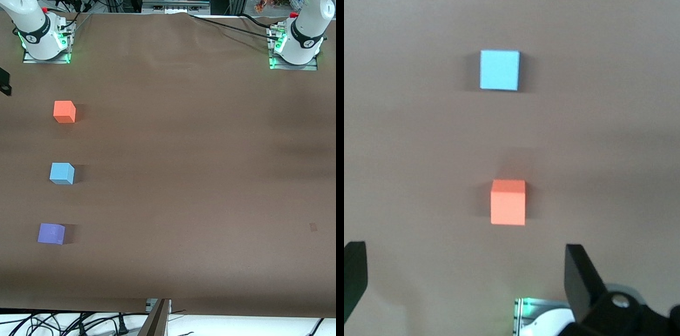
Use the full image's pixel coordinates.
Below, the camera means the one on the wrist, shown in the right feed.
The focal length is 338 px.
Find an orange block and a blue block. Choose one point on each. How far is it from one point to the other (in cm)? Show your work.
Orange block: at (507, 202), depth ≈ 60.3 cm
Blue block: at (499, 70), depth ≈ 54.0 cm
Offset across the image ≈ 22.6 cm
Depth offset = 60.3 - 54.0 = 6.3 cm
Distance = √(offset across the image² + depth offset²) = √(22.6² + 6.3²) = 23.5 cm
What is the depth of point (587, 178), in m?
0.636
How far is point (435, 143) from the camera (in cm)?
64.3
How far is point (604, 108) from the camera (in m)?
0.600
